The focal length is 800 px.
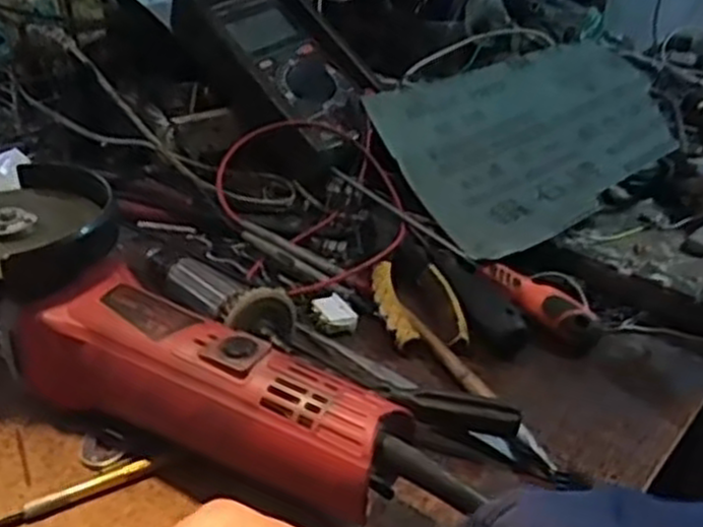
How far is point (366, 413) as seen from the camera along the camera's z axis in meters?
0.346

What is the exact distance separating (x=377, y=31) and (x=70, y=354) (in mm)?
535

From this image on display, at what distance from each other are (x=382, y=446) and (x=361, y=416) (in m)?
0.017

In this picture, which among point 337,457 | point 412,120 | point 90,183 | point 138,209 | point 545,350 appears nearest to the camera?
point 337,457

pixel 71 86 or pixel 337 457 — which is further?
pixel 71 86

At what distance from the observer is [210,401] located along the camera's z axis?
1.189 feet

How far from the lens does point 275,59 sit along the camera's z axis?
2.238 ft

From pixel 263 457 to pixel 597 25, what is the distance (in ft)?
2.681

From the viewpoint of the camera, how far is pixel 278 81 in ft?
2.182

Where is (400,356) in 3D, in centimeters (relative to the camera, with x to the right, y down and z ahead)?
(3.1, 5.8, 49.7)

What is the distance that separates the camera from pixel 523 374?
1.626 ft

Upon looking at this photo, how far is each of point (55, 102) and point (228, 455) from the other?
439 millimetres

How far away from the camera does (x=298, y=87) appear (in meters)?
0.671

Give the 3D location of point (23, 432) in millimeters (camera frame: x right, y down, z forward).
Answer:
(-168, 86, 407)

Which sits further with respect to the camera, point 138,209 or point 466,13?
point 466,13

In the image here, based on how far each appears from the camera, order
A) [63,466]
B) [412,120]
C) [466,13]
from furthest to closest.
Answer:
[466,13], [412,120], [63,466]

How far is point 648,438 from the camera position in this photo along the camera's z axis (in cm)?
46.2

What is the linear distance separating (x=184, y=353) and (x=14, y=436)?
10.9 cm

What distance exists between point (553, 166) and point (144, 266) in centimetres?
31.3

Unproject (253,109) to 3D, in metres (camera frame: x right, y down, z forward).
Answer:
(-0.082, -0.129, 0.663)

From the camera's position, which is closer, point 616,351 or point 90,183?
point 90,183

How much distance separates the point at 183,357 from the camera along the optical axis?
1.218 ft

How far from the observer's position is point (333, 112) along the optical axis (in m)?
0.663
